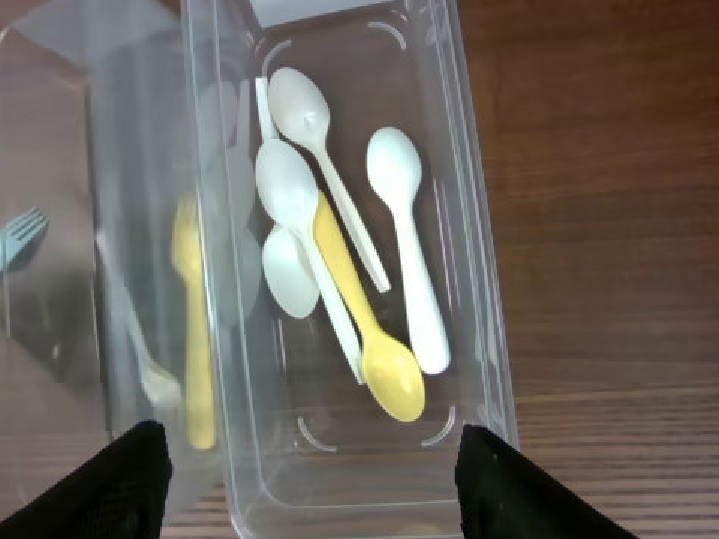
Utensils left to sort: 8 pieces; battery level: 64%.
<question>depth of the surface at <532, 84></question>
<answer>32.2 centimetres</answer>
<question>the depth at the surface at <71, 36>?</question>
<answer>35.2 centimetres</answer>
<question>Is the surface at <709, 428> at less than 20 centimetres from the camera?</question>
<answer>nope</answer>
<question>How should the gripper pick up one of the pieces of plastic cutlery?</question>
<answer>Close gently across the middle of its handle, so the thin plastic doesn't bend or snap.</answer>
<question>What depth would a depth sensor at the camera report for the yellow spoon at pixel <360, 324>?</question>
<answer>30.5 centimetres</answer>
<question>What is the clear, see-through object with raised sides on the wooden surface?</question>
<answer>It is a clear plastic bin.</answer>
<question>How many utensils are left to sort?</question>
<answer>There are 8 pieces left to sort.</answer>
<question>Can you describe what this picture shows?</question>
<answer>A gripper is held over clear plastic bins on a wooden surface, with white and yellow plastic spoons in one and forks in the area to the left.</answer>
